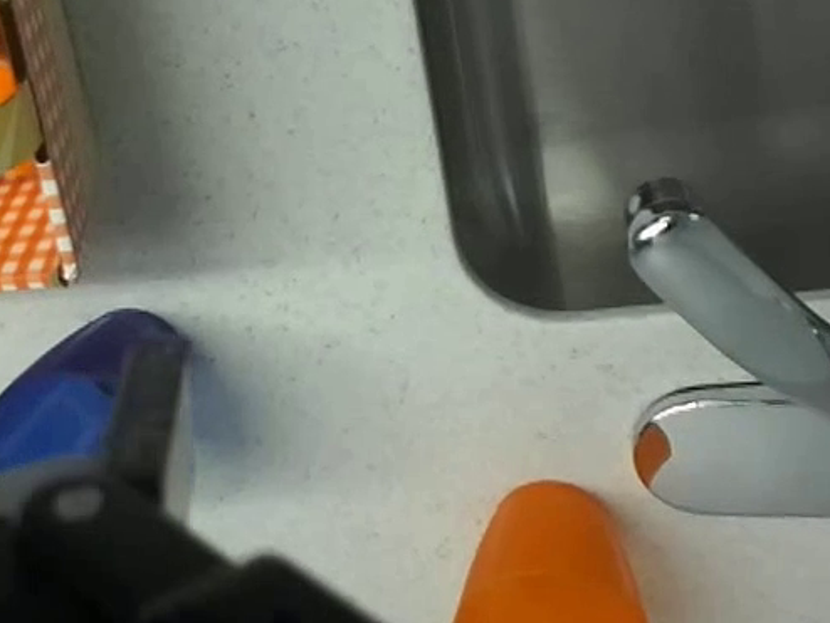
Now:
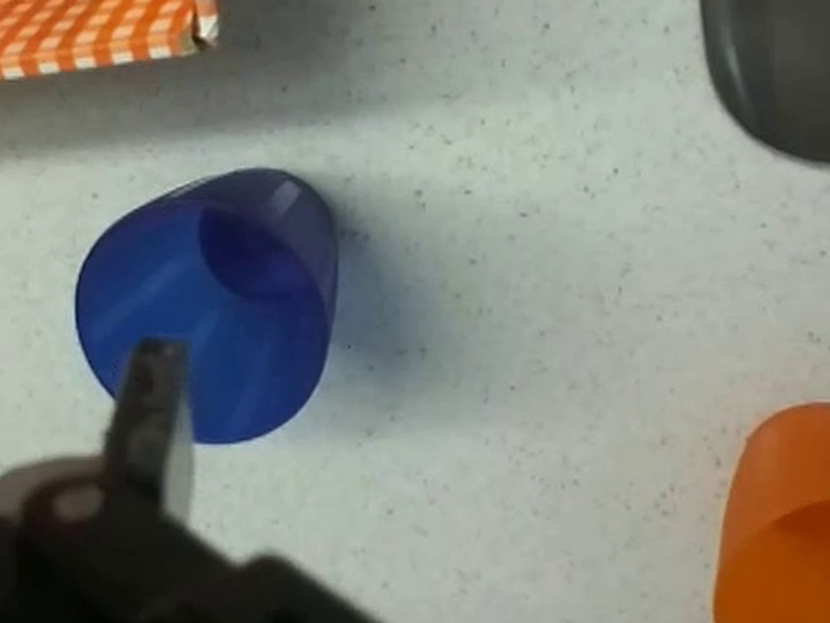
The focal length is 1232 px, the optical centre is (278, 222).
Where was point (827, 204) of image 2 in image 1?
[544, 343]
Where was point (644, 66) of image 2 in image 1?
[409, 245]
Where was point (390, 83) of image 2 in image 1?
[224, 251]
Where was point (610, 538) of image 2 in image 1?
[404, 574]
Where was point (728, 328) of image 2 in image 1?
[480, 428]
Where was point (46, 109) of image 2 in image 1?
out of view
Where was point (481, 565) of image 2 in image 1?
hidden
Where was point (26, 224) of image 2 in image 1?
out of view
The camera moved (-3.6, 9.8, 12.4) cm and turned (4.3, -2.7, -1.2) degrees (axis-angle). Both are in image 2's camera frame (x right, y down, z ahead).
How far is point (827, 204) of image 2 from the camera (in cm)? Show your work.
Same point in image 1: (544, 343)
Lens distortion: small
Corrected for the turn = (544, 343) rotated by (-4.3, 2.7, 1.2) degrees = (605, 445)
Disparity in y = 445 - 204 = 241 px
Pixels from centre = 445 - 222 = 223 px
Depth = (focal length · move down - pixels from centre · move ahead) / disparity = (1232 · 9.8 - 223 · 12.4) / 241 = (12073.6 - 2765.2) / 241 = 9308.4 / 241 = 38.6 cm
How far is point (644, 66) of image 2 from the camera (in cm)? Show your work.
Same point in image 1: (409, 245)
Lens distortion: small
Corrected for the turn = (409, 245) rotated by (-4.3, 2.7, 1.2) degrees = (467, 342)
Disparity in y = 342 - 66 = 276 px
Pixels from centre = 342 - 222 = 120 px
Depth = (focal length · move down - pixels from centre · move ahead) / disparity = (1232 · 9.8 - 120 · 12.4) / 276 = (12073.6 - 1488) / 276 = 10585.6 / 276 = 38.4 cm
